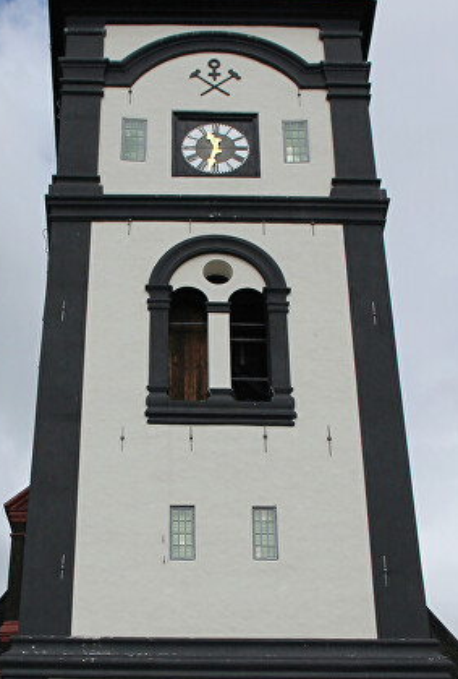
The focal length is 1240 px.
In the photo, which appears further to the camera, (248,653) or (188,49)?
(188,49)

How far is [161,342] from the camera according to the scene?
63.3 ft

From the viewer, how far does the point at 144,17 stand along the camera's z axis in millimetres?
23545

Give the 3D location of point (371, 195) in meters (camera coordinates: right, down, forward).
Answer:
(2.38, -2.40, 21.17)

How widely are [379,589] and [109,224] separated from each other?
7.59 m

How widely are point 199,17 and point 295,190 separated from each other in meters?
4.49

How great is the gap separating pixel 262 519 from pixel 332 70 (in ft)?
30.7

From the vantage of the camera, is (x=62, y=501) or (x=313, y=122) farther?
(x=313, y=122)

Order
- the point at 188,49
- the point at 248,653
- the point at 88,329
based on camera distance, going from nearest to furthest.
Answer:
the point at 248,653
the point at 88,329
the point at 188,49

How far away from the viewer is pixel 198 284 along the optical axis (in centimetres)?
2017

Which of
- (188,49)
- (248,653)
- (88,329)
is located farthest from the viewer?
(188,49)

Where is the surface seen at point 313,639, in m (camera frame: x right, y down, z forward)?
(1.13, 4.00, 16.45)

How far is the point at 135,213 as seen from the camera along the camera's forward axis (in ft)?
68.0

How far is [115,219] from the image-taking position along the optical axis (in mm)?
20650

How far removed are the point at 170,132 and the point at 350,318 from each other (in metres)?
4.88

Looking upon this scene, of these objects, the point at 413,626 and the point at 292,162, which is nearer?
the point at 413,626

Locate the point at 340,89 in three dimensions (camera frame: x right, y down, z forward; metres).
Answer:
(2.00, -4.46, 22.79)

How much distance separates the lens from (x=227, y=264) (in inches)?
801

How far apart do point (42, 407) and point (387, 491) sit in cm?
524

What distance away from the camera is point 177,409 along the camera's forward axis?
18410 mm

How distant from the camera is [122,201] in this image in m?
20.8

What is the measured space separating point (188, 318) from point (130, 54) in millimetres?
5617

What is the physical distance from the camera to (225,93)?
22.7 meters
